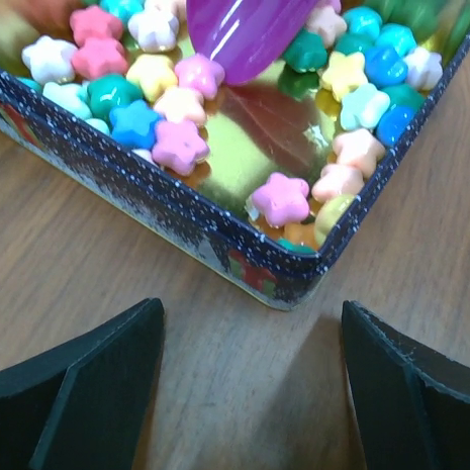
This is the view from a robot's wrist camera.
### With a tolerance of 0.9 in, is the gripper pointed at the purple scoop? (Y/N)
N.

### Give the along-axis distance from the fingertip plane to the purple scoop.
4.5 in.

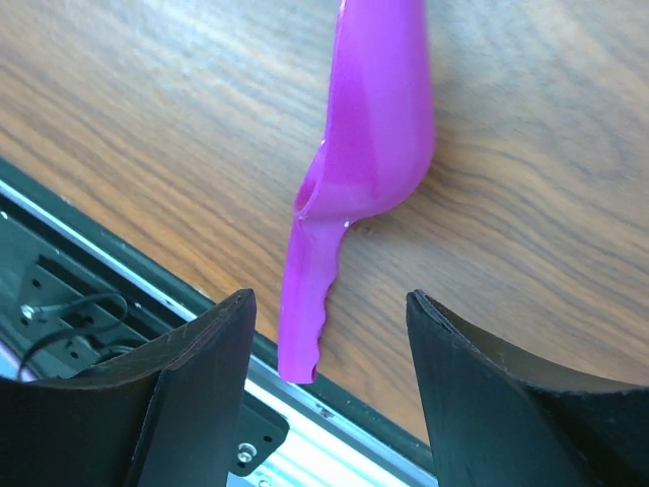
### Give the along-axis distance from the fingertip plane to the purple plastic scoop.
1.1 in.

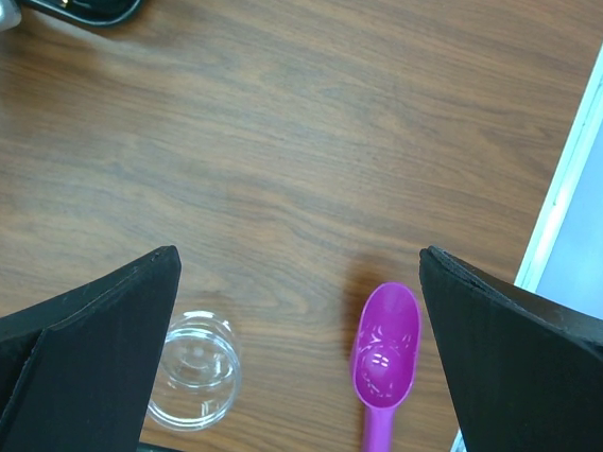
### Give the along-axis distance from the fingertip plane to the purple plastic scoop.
2.3 in.

